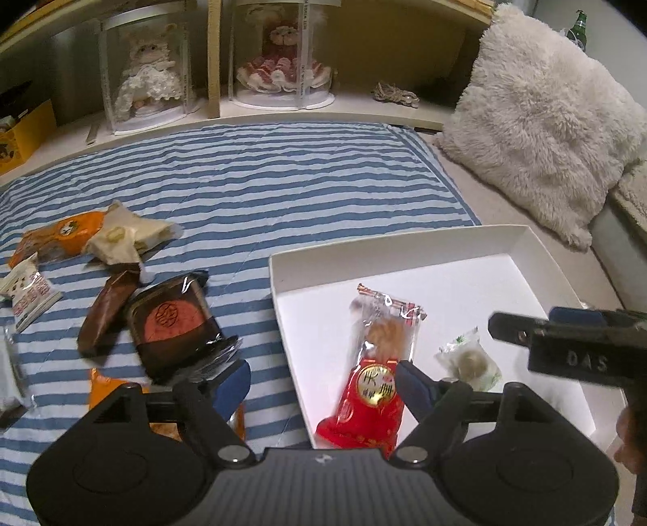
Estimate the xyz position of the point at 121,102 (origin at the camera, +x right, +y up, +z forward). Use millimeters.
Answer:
(-340, 325, 347)

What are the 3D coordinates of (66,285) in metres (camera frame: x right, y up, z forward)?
(-0.266, 0.010, 0.229)

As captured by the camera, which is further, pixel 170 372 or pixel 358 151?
pixel 358 151

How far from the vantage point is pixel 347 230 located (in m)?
0.325

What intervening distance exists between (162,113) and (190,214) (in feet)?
0.881

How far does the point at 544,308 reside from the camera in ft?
1.031

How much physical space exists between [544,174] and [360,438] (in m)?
0.500

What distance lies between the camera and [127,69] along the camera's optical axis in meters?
0.316

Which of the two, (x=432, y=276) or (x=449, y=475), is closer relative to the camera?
(x=449, y=475)

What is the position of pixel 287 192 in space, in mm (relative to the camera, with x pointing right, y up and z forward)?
(-43, 122, 345)

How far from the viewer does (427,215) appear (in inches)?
14.18

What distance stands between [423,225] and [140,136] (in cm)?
46.3

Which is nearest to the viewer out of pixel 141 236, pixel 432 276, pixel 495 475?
pixel 495 475

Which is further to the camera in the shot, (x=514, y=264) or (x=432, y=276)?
(x=514, y=264)

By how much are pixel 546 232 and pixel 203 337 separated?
0.578 metres

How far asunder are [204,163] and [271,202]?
121mm

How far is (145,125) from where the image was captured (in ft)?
1.274

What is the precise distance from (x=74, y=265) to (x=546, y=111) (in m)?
0.688

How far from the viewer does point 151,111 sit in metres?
0.385

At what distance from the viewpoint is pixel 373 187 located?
370 millimetres

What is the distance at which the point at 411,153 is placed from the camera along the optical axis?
0.434 m

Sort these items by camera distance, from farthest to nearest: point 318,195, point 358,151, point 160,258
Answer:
point 358,151, point 318,195, point 160,258

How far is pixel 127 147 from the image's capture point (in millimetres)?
358
